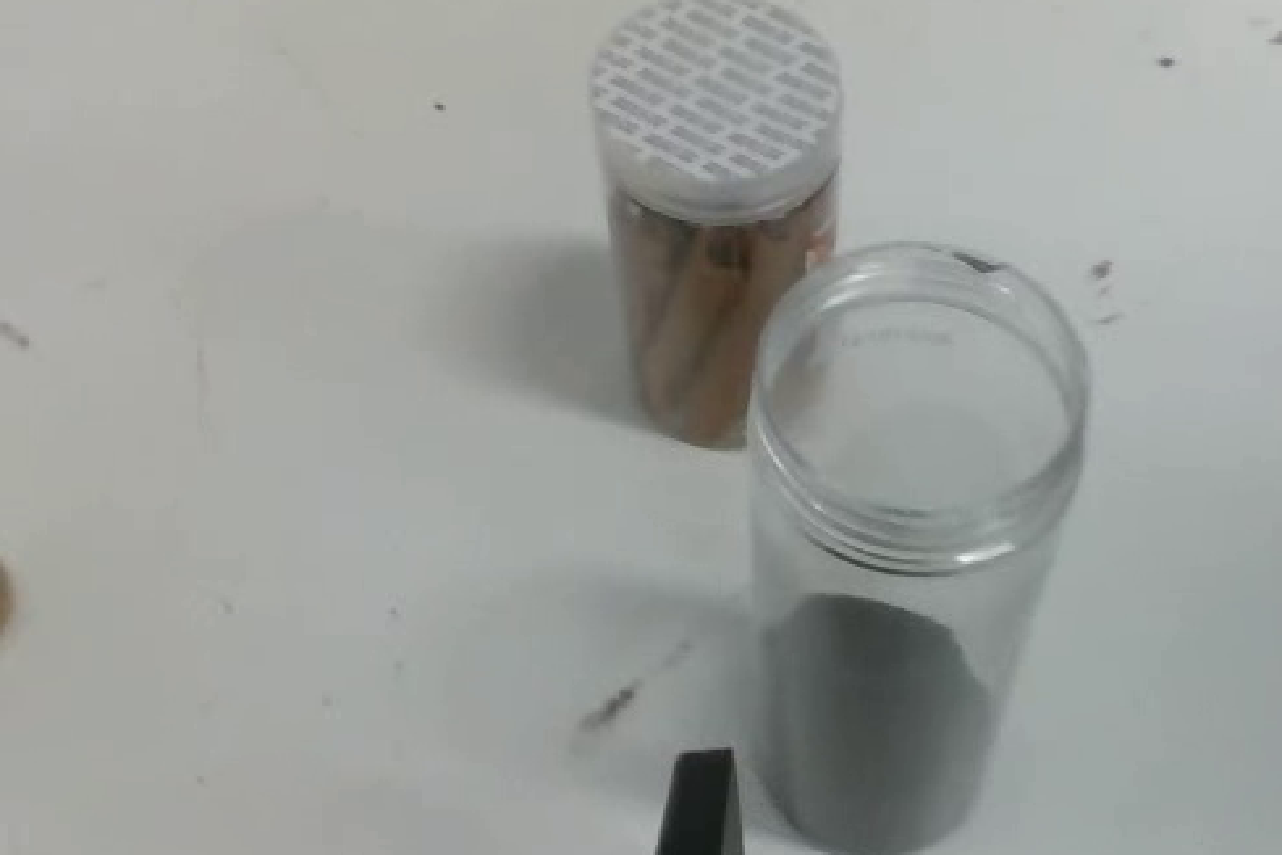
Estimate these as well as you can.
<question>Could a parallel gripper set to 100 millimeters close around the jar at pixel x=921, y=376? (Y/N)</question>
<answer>Y</answer>
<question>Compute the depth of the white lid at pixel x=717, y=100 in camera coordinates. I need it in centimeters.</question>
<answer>39.8 centimeters</answer>
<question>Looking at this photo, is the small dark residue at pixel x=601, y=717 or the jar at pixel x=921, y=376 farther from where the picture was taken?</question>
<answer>The small dark residue</answer>
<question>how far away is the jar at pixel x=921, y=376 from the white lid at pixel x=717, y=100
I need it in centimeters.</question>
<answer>14.3 centimeters</answer>
